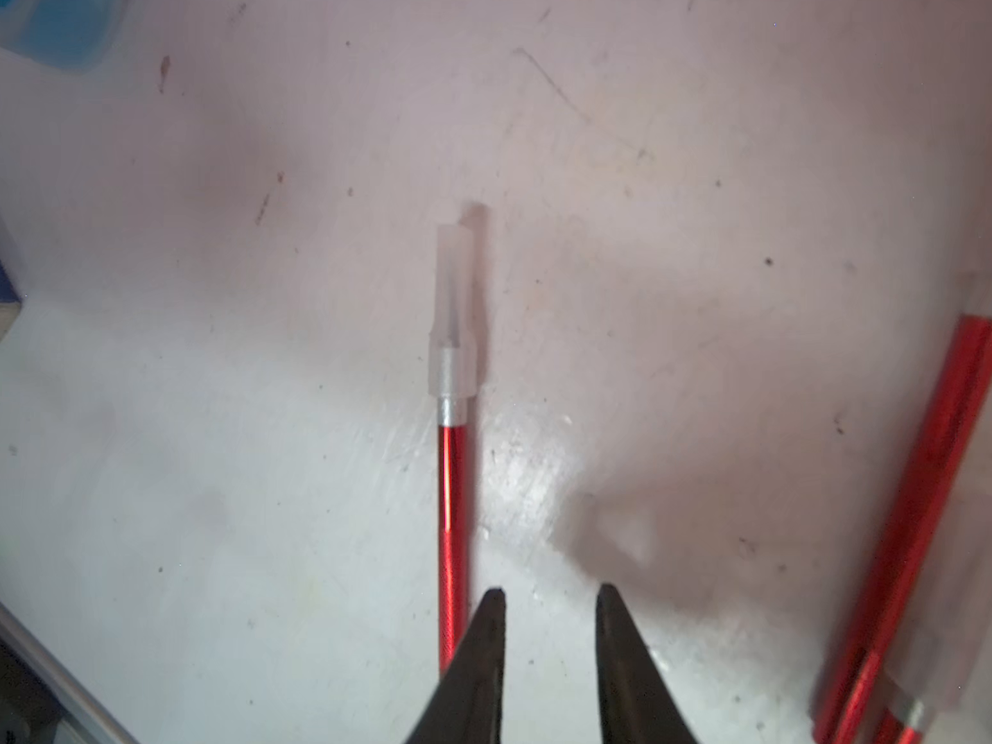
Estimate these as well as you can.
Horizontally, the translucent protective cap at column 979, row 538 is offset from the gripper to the right.
